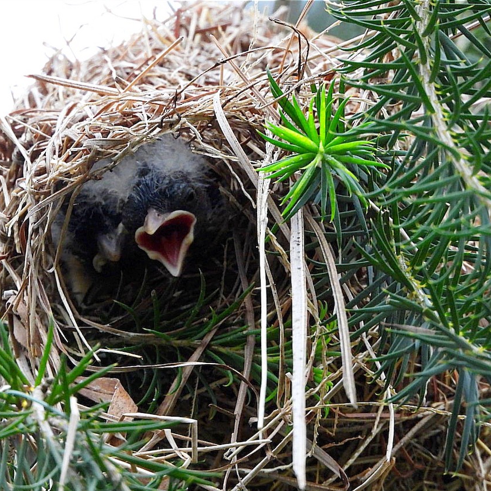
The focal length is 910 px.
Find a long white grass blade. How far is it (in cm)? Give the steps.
Pixel: (298, 345)
Endpoints: (298, 210), (301, 489)
Size in pixels = √((301 - 298)² + (489 - 210)²) = 279 px
Physical size ≈ 7.5 cm
Distance from the camera = focal length · physical size / size in pixels = 910 · 7.5 / 279 = 24.5 cm
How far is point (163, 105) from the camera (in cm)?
32.3
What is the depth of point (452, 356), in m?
0.24
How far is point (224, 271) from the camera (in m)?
0.35
